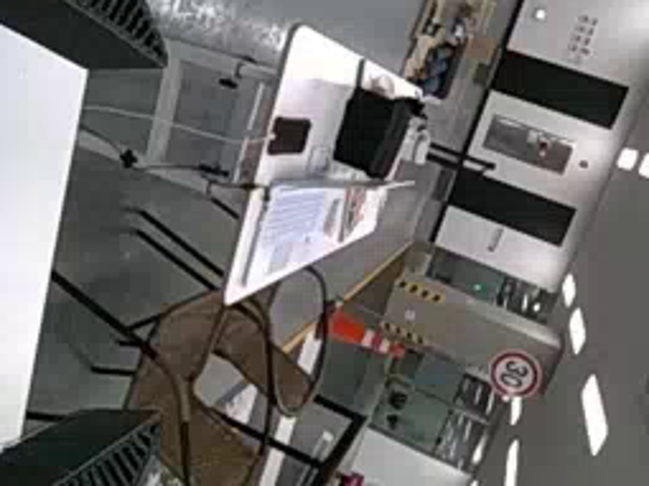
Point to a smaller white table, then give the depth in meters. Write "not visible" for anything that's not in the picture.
(x=296, y=92), 1.1m
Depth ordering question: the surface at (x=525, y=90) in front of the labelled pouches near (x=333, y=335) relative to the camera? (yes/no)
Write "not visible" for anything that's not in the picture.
not visible
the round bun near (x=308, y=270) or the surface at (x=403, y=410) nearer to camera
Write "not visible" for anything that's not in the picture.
not visible
